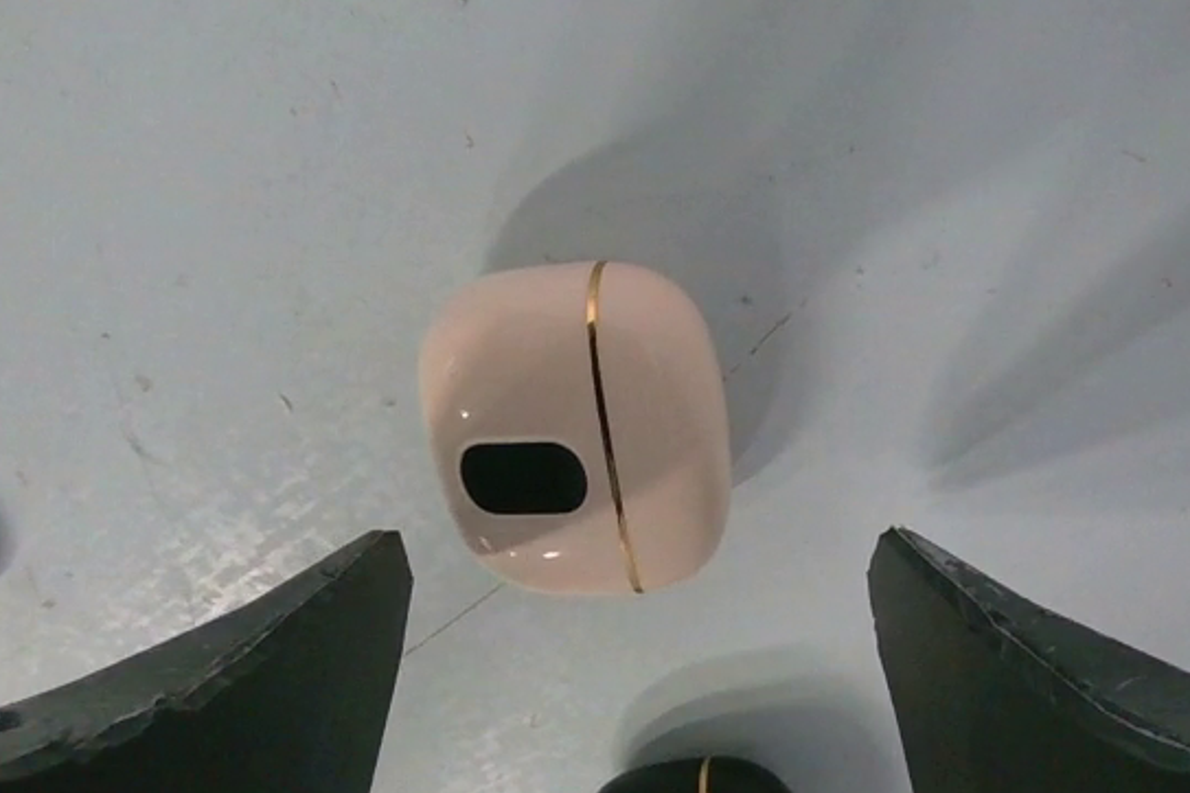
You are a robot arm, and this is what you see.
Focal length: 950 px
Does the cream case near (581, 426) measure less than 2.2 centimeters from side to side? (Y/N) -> N
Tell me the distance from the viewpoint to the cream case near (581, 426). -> 13.2 centimeters
